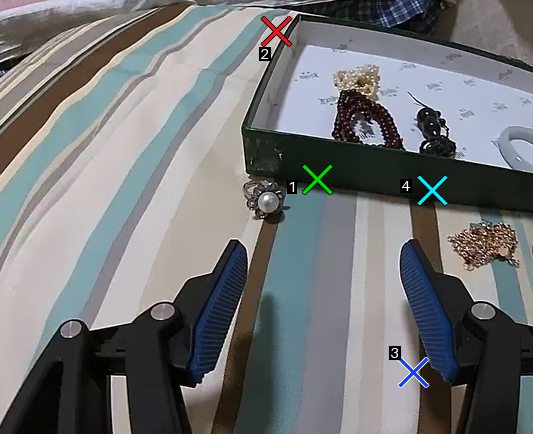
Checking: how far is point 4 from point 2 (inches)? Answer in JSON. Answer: {"value_in": 10.7}
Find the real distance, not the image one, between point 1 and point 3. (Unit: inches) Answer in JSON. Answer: {"value_in": 4.6}
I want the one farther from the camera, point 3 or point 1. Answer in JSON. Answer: {"value": "point 1"}
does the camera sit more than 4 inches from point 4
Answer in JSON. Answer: {"value": true}
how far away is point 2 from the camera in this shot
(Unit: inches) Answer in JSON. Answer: {"value_in": 13.3}
